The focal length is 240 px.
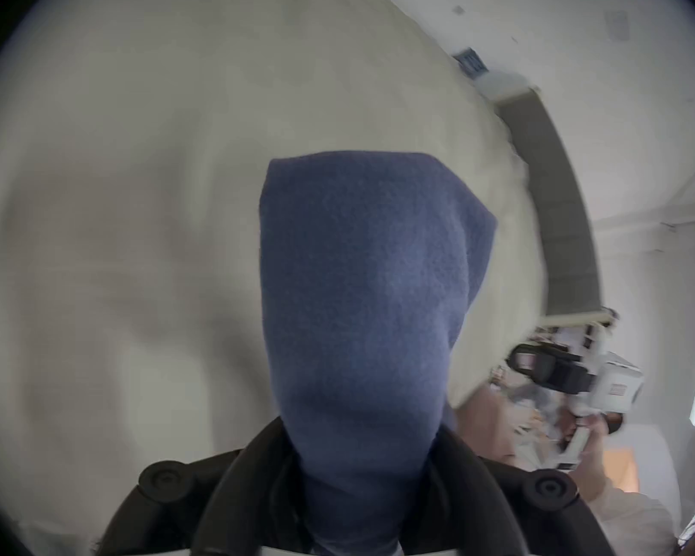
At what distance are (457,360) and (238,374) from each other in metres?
0.275

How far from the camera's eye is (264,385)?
13.8cm

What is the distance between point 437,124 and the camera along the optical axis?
0.348 m

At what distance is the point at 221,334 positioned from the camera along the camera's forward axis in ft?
0.413

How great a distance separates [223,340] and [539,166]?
1299mm

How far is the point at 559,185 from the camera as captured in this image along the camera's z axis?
2.455 ft

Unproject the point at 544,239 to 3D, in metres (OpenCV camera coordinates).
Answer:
(0.851, -0.179, 0.818)

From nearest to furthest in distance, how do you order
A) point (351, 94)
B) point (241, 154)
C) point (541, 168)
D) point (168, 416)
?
point (168, 416) → point (241, 154) → point (351, 94) → point (541, 168)

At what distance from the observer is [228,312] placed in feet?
0.426

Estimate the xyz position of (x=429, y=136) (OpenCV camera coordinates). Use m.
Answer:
(0.120, -0.217, 0.316)

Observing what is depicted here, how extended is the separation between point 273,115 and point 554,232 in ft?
3.729

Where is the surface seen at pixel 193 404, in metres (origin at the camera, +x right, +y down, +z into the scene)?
(-0.090, 0.071, 0.109)

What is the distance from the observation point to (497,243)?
460 millimetres

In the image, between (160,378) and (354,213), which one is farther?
(160,378)

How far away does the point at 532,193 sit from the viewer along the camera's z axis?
85.0 cm

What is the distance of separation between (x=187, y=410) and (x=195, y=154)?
0.151m

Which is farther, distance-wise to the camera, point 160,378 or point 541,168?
point 541,168

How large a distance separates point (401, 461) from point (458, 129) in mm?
569

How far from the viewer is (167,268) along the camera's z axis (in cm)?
11.0

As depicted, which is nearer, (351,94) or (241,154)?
(241,154)

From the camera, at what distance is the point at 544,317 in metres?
0.805

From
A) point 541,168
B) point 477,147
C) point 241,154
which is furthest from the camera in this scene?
point 541,168

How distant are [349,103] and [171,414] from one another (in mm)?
296
